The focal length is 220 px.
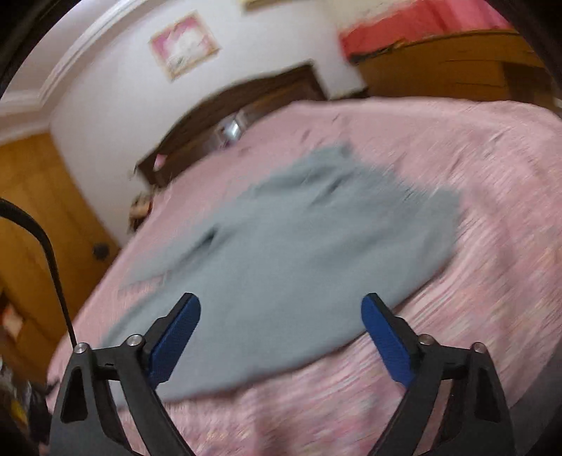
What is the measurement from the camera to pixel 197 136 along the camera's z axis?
1929mm

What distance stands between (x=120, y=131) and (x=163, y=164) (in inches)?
27.65

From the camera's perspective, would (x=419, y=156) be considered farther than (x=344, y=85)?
No

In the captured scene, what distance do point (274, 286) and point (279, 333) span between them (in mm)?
46

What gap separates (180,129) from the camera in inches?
72.91

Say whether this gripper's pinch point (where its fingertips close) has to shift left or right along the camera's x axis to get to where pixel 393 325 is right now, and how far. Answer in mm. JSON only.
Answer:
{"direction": "right", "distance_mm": 44}

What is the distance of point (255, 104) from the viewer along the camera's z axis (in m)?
1.89

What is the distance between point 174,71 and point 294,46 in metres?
1.30

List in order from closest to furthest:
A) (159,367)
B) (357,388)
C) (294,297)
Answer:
(159,367) < (357,388) < (294,297)

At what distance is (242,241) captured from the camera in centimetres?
26.4

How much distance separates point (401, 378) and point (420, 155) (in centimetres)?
32.5

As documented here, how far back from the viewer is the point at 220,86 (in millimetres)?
1794

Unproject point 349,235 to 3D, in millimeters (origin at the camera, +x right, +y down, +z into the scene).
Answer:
(60, 1, 185)

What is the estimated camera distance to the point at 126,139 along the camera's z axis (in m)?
1.78

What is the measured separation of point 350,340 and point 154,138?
97.73 inches

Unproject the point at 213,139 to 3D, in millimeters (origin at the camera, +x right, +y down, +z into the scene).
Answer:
(-670, -955, 1978)

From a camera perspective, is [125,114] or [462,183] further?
[125,114]

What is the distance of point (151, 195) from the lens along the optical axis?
1.98 m

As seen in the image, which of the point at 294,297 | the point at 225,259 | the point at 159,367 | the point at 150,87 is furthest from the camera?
the point at 150,87

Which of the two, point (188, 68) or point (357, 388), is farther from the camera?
point (188, 68)

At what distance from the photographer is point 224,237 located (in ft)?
0.97

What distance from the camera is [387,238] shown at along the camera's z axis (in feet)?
0.54

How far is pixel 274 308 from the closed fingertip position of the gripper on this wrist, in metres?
0.05

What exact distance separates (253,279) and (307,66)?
2.44m

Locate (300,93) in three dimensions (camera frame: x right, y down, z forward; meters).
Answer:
(0.201, -1.449, 1.917)

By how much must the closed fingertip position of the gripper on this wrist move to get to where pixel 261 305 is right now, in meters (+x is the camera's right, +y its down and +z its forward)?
(-0.018, 0.025, 0.052)

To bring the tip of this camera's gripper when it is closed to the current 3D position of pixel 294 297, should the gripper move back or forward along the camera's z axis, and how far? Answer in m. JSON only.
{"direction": "forward", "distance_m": 0.041}
